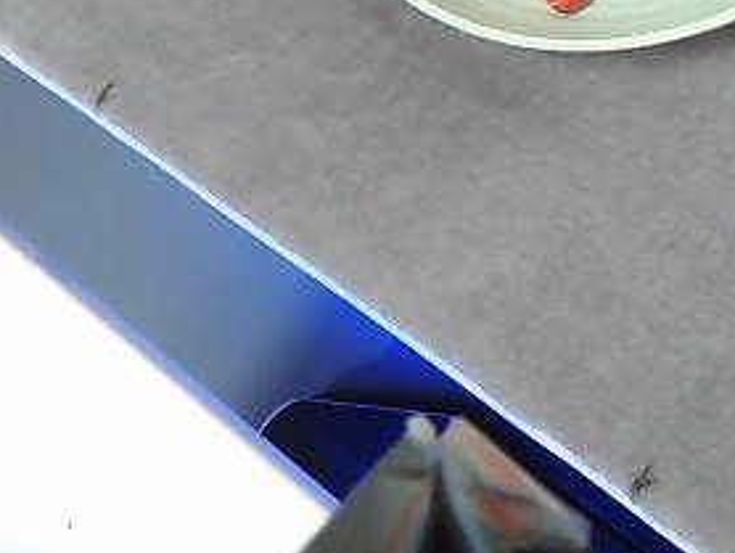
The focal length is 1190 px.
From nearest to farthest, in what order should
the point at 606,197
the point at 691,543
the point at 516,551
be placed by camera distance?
the point at 516,551 → the point at 691,543 → the point at 606,197

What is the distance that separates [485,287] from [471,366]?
23 millimetres

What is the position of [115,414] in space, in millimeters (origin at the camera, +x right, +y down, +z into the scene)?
(-78, 43, 380)

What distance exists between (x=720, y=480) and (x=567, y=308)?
0.063 metres

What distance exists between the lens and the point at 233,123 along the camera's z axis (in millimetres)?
387

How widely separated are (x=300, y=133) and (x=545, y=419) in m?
0.120

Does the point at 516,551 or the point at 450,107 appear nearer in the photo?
the point at 516,551

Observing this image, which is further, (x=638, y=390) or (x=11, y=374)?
(x=11, y=374)

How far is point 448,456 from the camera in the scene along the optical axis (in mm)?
123

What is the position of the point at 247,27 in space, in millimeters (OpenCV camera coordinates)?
(-40, -82, 393)

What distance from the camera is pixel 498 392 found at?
0.338 meters

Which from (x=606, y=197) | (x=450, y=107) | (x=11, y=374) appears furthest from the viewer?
(x=11, y=374)

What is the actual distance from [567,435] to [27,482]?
17.3 centimetres

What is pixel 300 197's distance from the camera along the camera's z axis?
1.224 feet

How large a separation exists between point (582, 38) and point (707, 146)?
0.154 ft

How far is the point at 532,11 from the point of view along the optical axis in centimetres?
35.1

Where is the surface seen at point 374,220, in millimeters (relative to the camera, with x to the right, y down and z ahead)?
(2, -17, 363)

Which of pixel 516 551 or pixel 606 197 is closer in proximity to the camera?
pixel 516 551

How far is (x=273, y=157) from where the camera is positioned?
0.379 meters

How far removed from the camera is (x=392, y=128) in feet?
1.206

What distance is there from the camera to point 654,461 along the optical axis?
320 millimetres

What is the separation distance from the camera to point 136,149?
40.2cm
